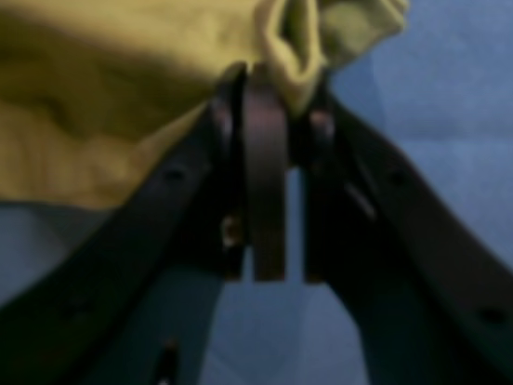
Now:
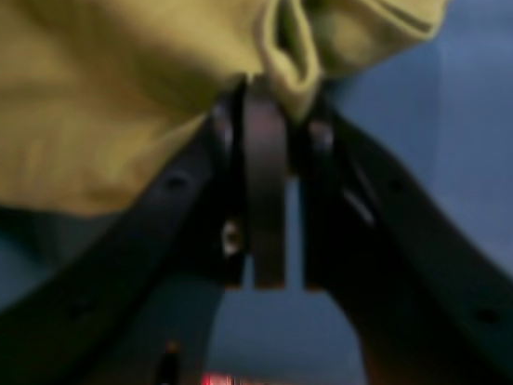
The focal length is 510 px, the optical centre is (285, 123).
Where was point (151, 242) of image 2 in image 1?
on the gripper
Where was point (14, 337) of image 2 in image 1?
on the gripper
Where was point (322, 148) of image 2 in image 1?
on the gripper
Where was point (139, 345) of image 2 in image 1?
on the gripper
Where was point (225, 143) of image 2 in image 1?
on the gripper
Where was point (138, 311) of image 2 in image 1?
on the gripper
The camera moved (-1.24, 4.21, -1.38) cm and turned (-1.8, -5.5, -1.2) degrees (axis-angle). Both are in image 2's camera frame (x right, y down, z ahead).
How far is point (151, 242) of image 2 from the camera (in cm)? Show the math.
In image 1: it moves with the camera, so can't triangulate
Estimated depth ~ 6.9 cm
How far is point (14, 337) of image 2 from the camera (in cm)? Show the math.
In image 1: it moves with the camera, so can't triangulate
Estimated depth ~ 5.4 cm
